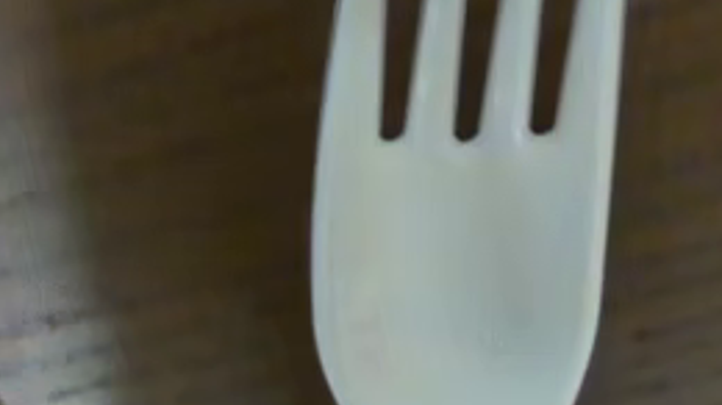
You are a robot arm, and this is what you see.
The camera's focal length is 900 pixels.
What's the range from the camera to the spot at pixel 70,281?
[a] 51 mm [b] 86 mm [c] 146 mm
[b] 86 mm
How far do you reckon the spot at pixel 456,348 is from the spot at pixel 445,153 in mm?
19 mm
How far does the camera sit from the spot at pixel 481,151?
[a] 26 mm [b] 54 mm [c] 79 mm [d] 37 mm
[c] 79 mm
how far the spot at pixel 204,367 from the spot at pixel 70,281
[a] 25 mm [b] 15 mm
[b] 15 mm
